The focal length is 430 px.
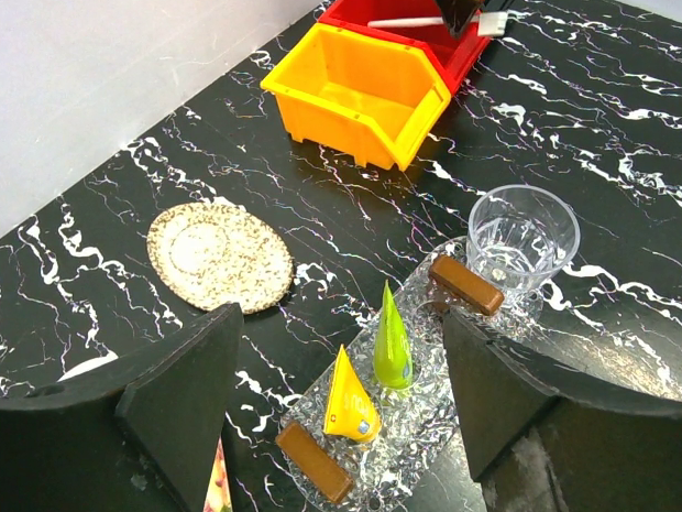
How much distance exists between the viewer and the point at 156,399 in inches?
3.31

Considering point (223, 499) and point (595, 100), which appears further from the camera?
point (595, 100)

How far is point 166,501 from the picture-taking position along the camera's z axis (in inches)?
3.51

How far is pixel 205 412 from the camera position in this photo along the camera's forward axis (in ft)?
0.370

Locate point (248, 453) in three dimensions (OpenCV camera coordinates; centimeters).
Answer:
(-8.0, 17.0, 36.7)

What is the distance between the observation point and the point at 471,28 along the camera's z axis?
1.714 ft

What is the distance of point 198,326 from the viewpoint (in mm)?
118

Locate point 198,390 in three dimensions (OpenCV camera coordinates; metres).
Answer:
(-0.036, 0.034, 0.108)

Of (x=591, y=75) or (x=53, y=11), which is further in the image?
(x=591, y=75)

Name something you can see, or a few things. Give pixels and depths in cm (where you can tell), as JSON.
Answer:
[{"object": "orange-yellow toothpaste tube", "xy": [350, 405], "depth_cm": 24.5}, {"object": "lime green toothpaste tube", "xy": [391, 342], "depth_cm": 24.5}, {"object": "clear tray", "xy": [420, 432]}]

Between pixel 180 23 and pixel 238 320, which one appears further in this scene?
pixel 180 23

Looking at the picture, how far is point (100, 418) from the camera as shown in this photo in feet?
0.214

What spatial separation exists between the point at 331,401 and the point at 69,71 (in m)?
0.473

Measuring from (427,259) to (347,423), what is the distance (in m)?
0.227

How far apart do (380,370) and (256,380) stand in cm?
16.2

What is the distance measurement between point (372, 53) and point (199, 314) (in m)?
0.350

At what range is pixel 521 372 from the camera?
86 millimetres

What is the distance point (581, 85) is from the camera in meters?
0.519
